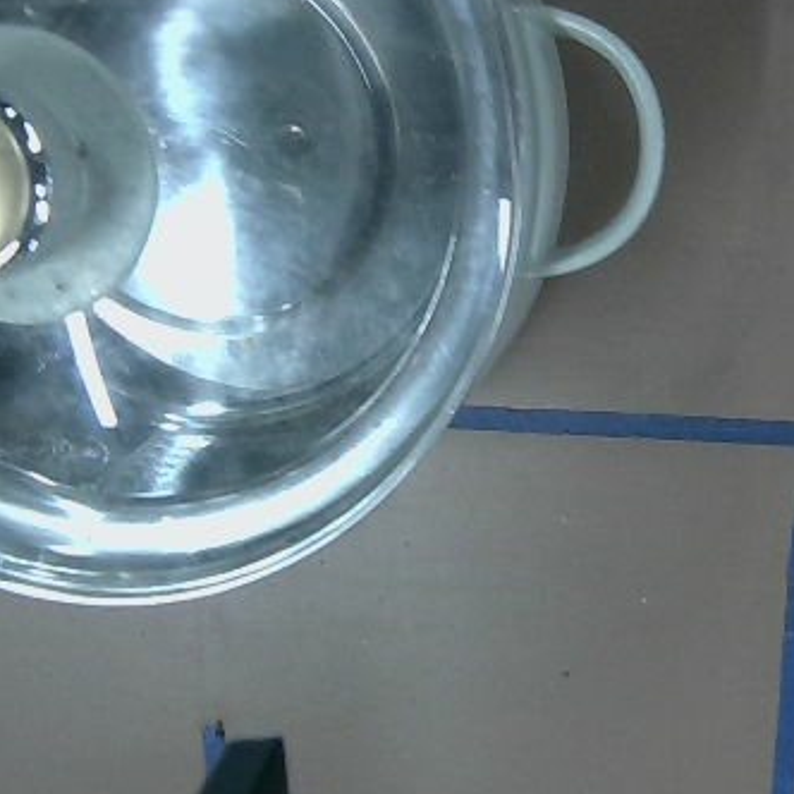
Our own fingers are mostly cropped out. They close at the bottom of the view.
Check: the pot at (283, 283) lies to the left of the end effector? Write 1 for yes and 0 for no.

1

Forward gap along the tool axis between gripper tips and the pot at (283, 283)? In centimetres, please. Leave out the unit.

23.3

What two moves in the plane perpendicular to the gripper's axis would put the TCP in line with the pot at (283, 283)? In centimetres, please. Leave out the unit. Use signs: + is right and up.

(-10.1, 6.3)

